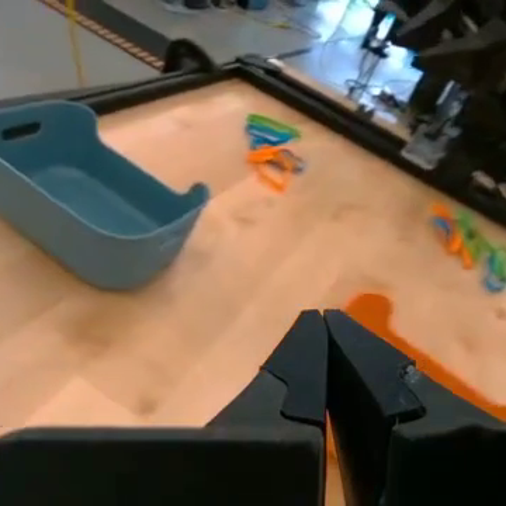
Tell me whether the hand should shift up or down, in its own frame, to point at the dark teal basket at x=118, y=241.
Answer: down
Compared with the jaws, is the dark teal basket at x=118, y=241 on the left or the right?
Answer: left
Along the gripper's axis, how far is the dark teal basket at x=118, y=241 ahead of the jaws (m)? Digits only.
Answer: 0.160
